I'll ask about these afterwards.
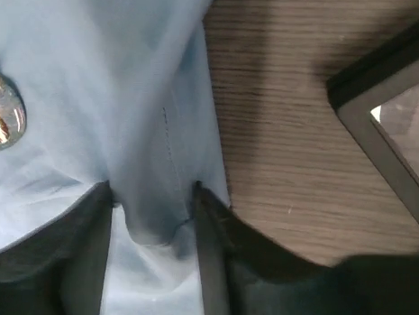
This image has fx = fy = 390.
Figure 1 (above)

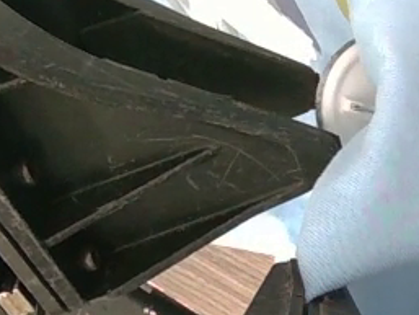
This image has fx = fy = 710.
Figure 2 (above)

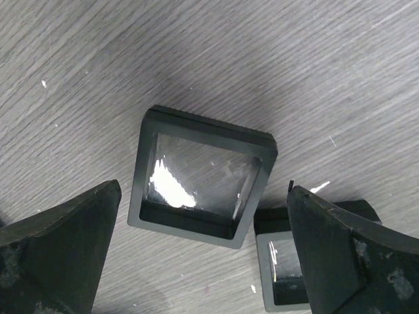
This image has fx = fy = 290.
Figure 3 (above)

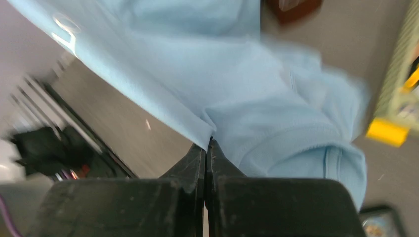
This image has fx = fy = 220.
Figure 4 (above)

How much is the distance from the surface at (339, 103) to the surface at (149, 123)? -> 36.9 centimeters
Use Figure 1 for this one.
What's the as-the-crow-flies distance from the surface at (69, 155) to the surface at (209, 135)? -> 5.7 centimeters
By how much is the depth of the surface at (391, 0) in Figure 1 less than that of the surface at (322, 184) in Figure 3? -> 5.5 centimeters
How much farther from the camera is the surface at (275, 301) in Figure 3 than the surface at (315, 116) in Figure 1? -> 5.4 centimeters
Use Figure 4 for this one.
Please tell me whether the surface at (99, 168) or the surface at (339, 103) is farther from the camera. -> the surface at (99, 168)
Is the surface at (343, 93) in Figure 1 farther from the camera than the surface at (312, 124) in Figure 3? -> no
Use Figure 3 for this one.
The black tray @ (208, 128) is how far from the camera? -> 14.8 centimeters
